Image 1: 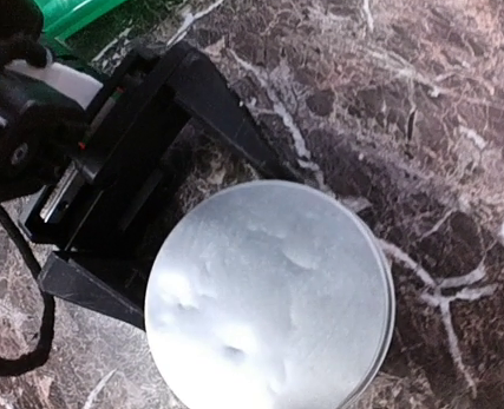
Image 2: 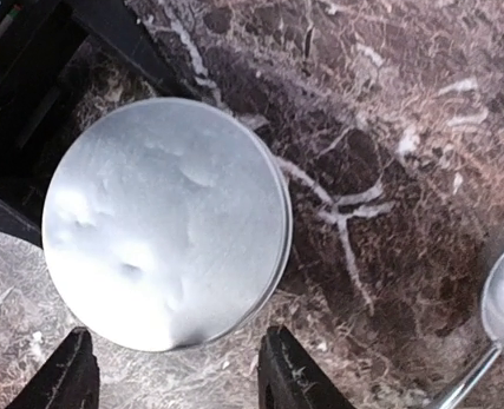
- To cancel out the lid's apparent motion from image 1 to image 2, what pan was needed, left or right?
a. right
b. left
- b.
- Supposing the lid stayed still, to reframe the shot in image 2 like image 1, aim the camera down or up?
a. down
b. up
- b.
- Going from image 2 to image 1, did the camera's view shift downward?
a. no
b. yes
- a.
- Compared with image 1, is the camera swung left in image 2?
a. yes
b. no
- b.
